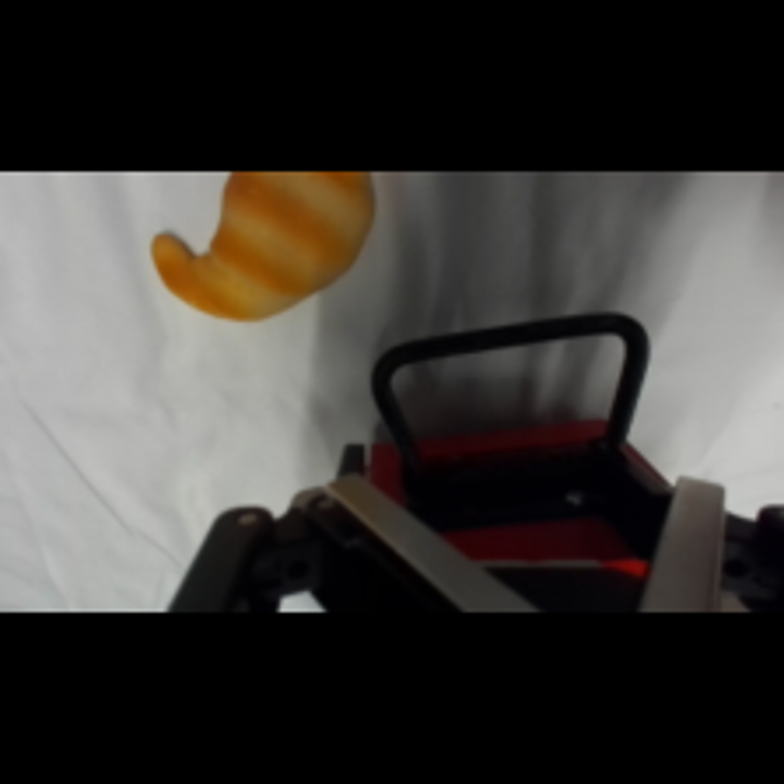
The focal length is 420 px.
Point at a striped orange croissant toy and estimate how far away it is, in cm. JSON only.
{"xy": [281, 239], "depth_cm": 15.3}
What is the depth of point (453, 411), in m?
0.213
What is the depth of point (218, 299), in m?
0.170
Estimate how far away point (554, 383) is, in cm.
20.7
